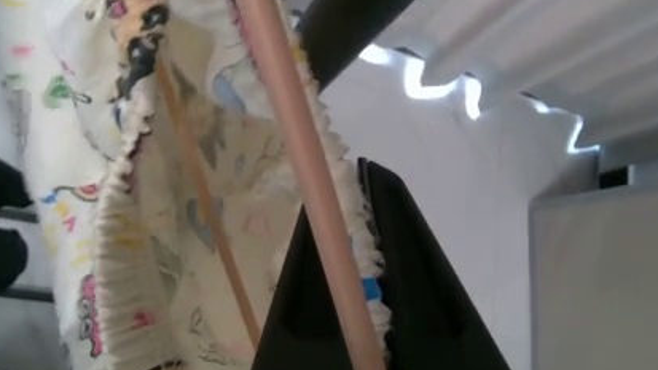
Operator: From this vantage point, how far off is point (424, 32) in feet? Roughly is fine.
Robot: 4
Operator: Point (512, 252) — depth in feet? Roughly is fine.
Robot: 5
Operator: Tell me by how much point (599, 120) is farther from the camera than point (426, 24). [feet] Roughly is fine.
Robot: 1
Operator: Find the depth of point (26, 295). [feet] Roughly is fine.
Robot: 3
